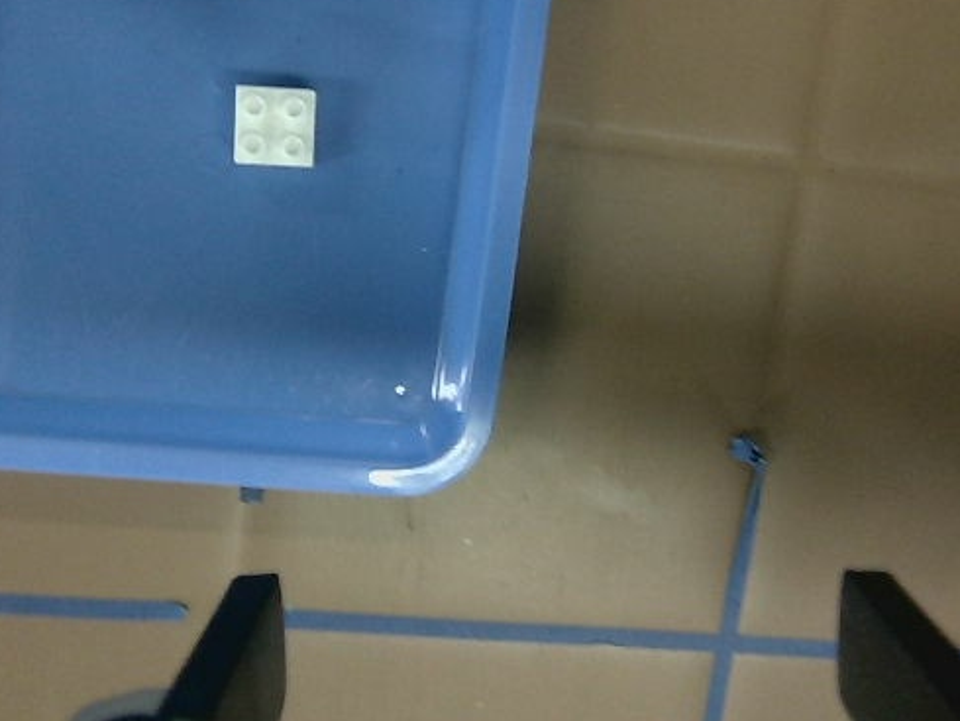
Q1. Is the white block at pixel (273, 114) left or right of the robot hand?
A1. left

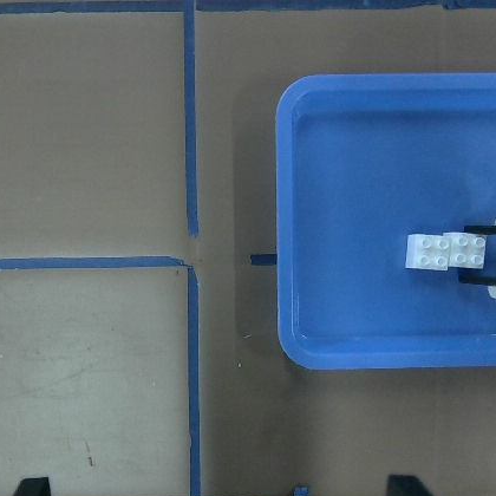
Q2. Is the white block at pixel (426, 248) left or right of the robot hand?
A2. right

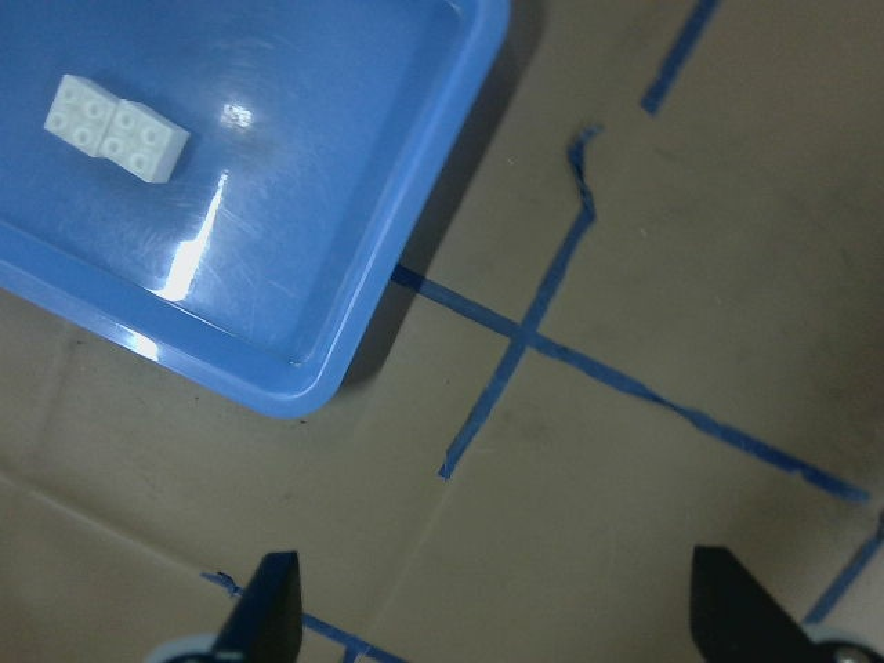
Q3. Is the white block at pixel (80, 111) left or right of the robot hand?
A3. left

